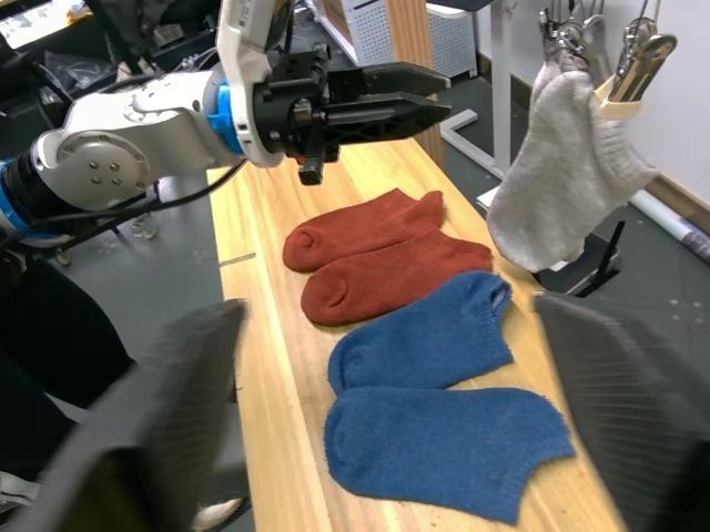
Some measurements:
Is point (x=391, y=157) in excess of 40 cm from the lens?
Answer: yes
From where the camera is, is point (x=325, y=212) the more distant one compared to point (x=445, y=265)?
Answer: yes
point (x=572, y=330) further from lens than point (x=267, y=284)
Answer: no
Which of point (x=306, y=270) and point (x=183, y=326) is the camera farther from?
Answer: point (x=306, y=270)
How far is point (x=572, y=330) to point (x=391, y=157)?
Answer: about 52.0 cm
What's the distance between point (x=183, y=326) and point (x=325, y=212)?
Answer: about 46.3 cm
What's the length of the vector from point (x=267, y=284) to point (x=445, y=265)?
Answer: about 19.4 cm
